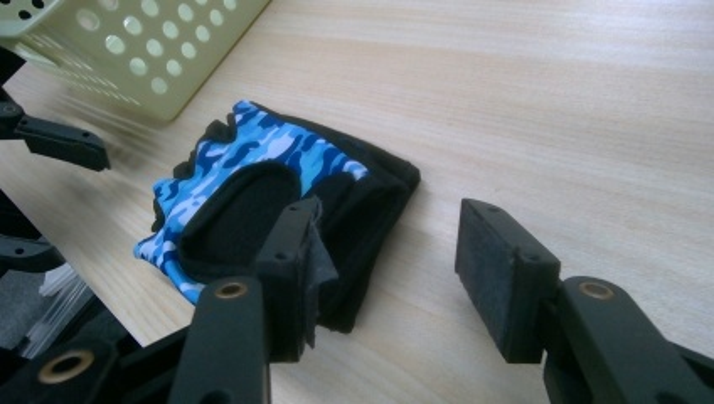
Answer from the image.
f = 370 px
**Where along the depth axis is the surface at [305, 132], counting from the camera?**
6.3 inches.

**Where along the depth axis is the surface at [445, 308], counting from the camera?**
4.9 inches.

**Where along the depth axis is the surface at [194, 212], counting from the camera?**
6.0 inches.

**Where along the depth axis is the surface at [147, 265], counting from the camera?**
7.4 inches.

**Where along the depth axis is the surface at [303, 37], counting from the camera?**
9.2 inches.

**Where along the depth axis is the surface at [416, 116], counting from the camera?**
6.6 inches.

